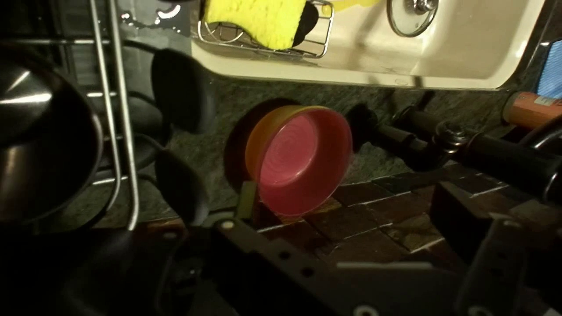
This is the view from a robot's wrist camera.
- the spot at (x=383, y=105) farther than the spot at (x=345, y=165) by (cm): 7.7
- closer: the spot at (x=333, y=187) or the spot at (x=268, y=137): spot at (x=268, y=137)
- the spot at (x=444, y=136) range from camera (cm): 32.9
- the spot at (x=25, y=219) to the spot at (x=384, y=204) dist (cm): 38.6
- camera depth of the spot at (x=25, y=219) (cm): 16.6
